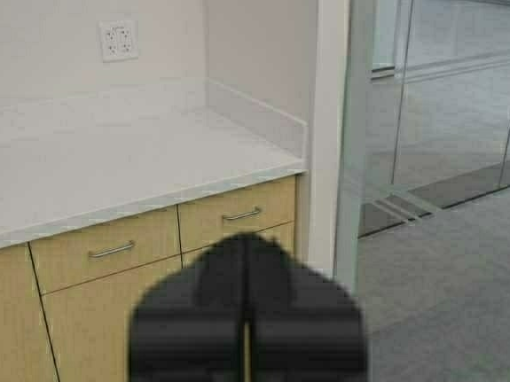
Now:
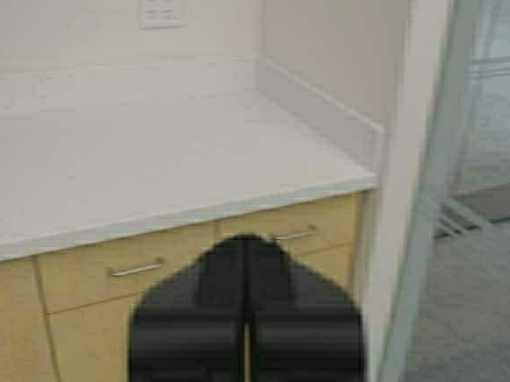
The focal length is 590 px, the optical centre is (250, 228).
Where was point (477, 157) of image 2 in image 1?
[383, 139]
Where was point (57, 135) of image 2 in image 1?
[36, 152]
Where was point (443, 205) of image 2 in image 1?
[364, 183]
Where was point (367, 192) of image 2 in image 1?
[299, 176]
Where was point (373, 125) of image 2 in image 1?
[298, 120]
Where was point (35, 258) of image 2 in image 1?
[30, 244]
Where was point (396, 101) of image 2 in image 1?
[312, 99]
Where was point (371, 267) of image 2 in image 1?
[310, 240]
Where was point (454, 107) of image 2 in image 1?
[360, 101]
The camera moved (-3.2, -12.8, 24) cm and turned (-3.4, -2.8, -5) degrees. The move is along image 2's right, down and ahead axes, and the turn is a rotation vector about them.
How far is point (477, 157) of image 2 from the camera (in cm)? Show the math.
Same point in image 1: (383, 139)
Lens distortion: small
Corrected for the turn = (383, 139) rotated by (3.4, 2.8, 5) degrees = (424, 115)
Shift in x = 424 − 477 = -53 px
Pixels from centre = 424 − 250 = 174 px
Depth = (focal length × move right − pixels from centre × move ahead) ÷ shift = (590 × (-3.2) − 174 × 24) ÷ (-53) = (-1888 − 4176) ÷ (-53) = -6064 ÷ (-53) = 114.4 cm
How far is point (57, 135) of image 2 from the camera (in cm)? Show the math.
Same point in image 1: (36, 152)
Lens distortion: small
Corrected for the turn = (36, 152) rotated by (3.4, 2.8, 5) degrees = (75, 101)
Shift in y = 101 − 135 = -34 px
Pixels from centre = 101 − 228 = -127 px
Depth = (focal length × move down − pixels from centre × move ahead) ÷ shift = (590 × (-12.8) − (-127) × 24) ÷ (-34) = (-7552 − (-3048)) ÷ (-34) = -4504 ÷ (-34) = 132.5 cm
